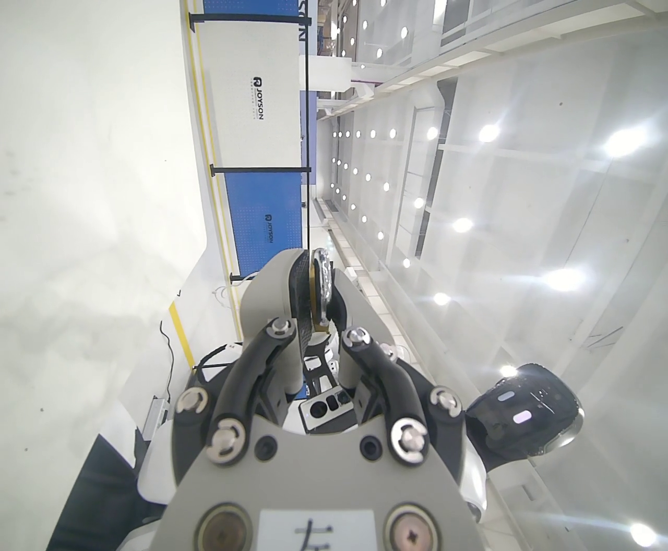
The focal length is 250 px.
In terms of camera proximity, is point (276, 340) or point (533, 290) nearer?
point (276, 340)

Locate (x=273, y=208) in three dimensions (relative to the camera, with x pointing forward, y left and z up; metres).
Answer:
(3.179, 0.664, 0.855)

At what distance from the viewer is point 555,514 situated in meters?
3.236

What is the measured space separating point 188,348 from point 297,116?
2570 millimetres

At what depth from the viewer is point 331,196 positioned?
8.436 m

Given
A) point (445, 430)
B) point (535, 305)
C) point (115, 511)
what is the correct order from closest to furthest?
point (445, 430) → point (115, 511) → point (535, 305)

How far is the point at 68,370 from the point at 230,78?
3101 mm

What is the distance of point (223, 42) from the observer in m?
2.269

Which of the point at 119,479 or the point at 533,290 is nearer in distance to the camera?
the point at 119,479

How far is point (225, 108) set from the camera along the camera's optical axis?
8.370ft

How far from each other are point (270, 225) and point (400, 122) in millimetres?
4635

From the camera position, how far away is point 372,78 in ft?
17.399

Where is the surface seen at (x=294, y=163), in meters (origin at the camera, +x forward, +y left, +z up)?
(2.902, 0.359, 1.315)

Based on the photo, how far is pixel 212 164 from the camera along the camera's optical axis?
2817 mm

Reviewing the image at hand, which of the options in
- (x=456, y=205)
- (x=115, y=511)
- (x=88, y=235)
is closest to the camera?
(x=88, y=235)

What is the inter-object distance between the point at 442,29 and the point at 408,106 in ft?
4.978

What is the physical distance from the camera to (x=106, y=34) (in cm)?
26.6

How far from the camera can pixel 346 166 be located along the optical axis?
25.925ft

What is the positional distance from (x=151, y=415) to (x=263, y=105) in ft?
9.510

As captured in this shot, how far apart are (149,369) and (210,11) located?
3130 mm

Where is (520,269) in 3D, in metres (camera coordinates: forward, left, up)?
(3.769, -3.035, 0.090)

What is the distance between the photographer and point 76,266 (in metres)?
0.253

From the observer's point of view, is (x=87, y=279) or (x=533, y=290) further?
(x=533, y=290)
